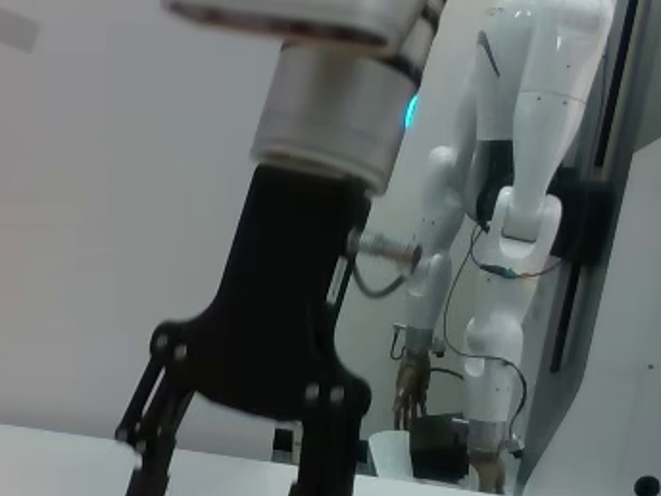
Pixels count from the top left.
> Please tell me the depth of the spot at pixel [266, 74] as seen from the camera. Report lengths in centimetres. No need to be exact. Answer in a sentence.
The range from the camera to the spot at pixel [266, 74] is 74 cm.
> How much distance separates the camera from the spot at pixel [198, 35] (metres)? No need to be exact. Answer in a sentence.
The z-distance from the camera to the spot at pixel [198, 35] is 0.73 m.
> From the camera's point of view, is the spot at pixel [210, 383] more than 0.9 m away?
no
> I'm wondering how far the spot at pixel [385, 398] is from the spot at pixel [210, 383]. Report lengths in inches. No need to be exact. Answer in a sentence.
The distance from the spot at pixel [210, 383] to the spot at pixel [385, 398] is 92 in.
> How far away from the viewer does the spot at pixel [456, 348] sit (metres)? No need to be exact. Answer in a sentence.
In camera coordinates, the spot at pixel [456, 348] has a depth of 2.30 m.
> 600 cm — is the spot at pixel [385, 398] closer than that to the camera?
yes
